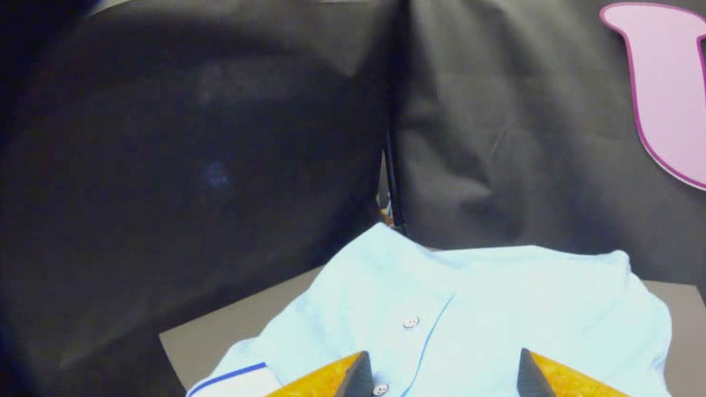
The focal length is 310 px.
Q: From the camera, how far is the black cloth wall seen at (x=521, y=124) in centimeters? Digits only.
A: 36.7
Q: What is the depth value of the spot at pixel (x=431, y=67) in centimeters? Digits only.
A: 41.9
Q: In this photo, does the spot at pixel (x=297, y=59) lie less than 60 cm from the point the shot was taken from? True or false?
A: true
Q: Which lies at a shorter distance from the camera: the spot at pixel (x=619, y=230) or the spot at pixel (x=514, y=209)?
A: spot at pixel (x=619, y=230)
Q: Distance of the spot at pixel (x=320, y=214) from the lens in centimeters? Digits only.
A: 40.8
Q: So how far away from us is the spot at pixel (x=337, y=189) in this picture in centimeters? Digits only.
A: 42.2
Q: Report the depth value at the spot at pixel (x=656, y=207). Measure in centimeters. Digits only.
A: 24.8
